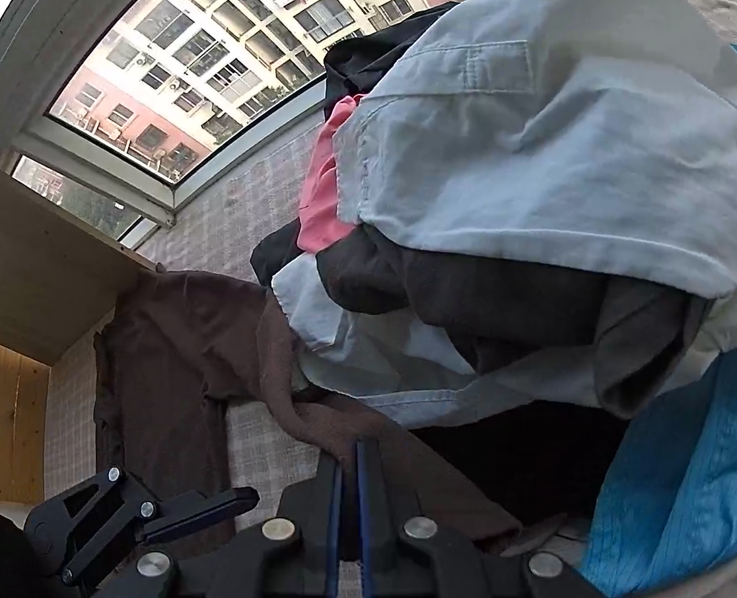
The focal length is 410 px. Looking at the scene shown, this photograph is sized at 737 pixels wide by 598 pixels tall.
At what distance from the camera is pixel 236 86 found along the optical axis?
567 mm

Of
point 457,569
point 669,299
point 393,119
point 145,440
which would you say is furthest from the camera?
point 145,440

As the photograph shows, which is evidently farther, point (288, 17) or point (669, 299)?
point (288, 17)

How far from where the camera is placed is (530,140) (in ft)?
0.45

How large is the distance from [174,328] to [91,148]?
0.35m

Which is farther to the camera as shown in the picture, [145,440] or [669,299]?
[145,440]

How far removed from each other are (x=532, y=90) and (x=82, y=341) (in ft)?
3.52

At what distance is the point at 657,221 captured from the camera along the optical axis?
0.11m

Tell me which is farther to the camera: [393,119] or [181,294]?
[181,294]

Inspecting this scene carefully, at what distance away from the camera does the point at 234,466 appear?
0.47m

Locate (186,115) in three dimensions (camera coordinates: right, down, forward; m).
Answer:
(-0.290, -0.309, 0.572)

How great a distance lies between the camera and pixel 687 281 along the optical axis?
0.336 feet

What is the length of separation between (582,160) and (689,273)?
5.2cm

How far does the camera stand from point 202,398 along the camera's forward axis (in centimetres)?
52.5

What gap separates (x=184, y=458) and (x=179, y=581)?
1.788ft

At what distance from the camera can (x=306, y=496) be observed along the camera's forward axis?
0.282ft

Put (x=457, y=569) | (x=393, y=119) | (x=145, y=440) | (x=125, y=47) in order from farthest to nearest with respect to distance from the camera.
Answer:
(x=145, y=440) > (x=125, y=47) > (x=393, y=119) > (x=457, y=569)

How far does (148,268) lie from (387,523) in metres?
0.75

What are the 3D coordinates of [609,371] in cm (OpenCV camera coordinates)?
(8.4, 2.3, 12.2)

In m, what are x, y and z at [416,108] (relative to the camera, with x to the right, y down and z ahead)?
(0.021, -0.081, 0.159)

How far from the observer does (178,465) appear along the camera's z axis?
515mm

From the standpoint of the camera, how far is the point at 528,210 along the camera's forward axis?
0.14 metres

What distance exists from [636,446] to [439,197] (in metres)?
0.18
